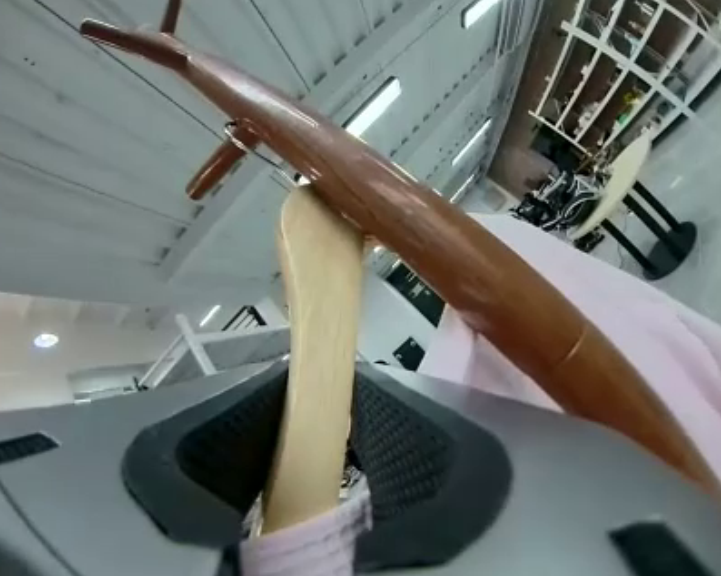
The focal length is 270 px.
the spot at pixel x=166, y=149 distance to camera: 1259 millimetres
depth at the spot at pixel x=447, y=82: 2933 millimetres
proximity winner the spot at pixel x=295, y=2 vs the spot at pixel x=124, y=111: the spot at pixel x=124, y=111
